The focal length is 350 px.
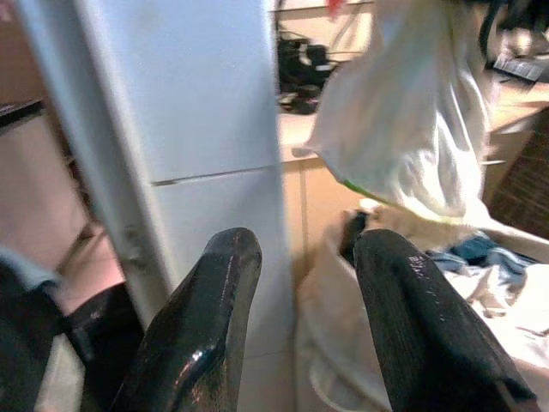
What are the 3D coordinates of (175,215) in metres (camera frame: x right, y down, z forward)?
(-0.108, 0.010, 0.366)

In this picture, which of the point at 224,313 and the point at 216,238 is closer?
the point at 224,313

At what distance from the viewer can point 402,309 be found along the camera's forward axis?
6.8 cm

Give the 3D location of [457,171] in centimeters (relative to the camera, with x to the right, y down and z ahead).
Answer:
(21.9, -4.2, 42.3)

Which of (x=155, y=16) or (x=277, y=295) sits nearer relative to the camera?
(x=155, y=16)

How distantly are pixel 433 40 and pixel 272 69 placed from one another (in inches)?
7.52

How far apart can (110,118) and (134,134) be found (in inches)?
0.94

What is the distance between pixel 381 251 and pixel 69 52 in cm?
30.9

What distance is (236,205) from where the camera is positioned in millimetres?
380

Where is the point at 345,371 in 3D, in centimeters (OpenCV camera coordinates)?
(7.7, 19.0, 39.8)

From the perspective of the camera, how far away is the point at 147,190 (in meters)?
0.34

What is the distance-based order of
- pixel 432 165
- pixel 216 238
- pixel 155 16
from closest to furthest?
1. pixel 216 238
2. pixel 155 16
3. pixel 432 165

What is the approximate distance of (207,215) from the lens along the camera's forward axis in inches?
14.86

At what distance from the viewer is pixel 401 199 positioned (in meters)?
0.42

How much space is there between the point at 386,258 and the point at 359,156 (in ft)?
1.17

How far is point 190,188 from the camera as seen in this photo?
357mm

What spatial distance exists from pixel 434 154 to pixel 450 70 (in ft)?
0.30

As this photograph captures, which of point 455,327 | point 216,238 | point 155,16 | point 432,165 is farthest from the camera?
point 432,165

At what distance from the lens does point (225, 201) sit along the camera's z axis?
375 mm

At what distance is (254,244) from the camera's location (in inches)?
3.62

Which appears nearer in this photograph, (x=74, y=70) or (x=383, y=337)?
(x=383, y=337)

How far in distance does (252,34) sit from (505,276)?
43.2cm

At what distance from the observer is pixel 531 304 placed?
0.41 meters
